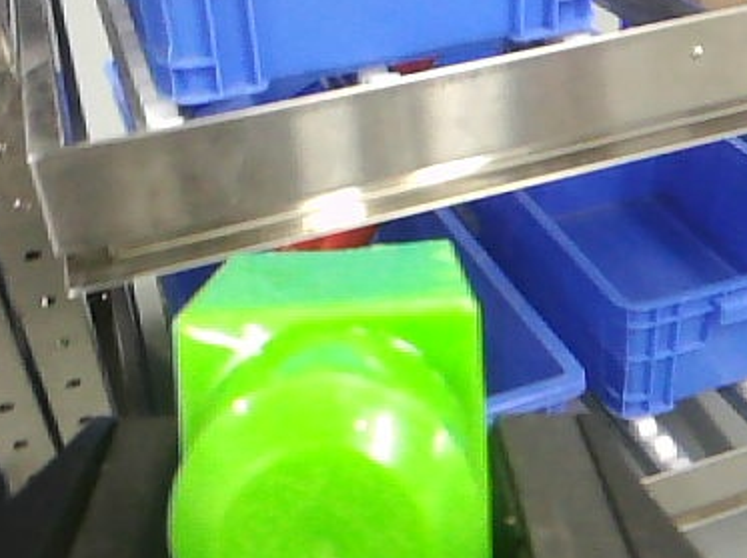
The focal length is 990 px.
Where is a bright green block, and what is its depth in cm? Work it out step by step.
Location: (333, 503)
Edges: (173, 494), (485, 479)
Span in the image = sqrt((485 - 173)^2 + (494 - 479)^2) = 312 px
Physical span: about 2.9 cm
Depth = focal length * physical span / span in the image = 990 * 2.9 / 312 = 9.2 cm
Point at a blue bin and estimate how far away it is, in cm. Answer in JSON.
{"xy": [701, 313], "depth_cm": 106.5}
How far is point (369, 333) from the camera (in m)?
0.101
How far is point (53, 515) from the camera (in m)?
0.089
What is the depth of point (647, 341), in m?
1.077
